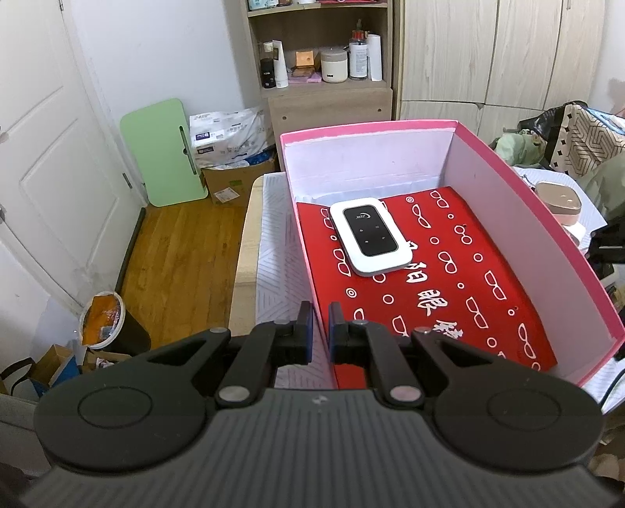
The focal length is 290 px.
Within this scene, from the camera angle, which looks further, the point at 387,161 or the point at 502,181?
the point at 387,161

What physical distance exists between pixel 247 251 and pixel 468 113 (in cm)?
108.6

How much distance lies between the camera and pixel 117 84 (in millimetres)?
1015

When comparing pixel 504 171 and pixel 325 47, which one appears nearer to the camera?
pixel 504 171

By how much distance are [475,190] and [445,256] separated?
9.2 centimetres

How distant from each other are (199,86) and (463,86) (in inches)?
45.34

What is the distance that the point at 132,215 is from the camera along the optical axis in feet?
4.440

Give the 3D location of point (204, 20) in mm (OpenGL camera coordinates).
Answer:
(-497, 953, -920)

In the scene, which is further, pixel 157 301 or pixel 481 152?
pixel 157 301

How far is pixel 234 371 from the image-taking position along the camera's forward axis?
0.227ft

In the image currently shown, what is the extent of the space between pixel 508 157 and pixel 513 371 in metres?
1.260

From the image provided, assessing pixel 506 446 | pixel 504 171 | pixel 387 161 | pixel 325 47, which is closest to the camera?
pixel 506 446

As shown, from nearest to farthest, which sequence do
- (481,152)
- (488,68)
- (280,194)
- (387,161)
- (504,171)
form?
(504,171) → (481,152) → (387,161) → (280,194) → (488,68)

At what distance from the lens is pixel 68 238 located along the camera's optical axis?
844 mm

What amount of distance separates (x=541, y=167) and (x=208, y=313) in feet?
4.588

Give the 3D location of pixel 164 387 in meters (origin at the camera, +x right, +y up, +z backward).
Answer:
(-0.038, -0.036, -0.058)

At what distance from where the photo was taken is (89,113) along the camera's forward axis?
3.166 ft

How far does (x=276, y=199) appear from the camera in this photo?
37.6cm

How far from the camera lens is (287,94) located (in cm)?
93.5

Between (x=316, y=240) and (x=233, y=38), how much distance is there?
1198 millimetres

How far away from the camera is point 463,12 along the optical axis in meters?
0.675

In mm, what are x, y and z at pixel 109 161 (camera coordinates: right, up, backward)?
(-1059, 405, -1157)

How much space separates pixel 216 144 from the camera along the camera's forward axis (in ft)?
3.681
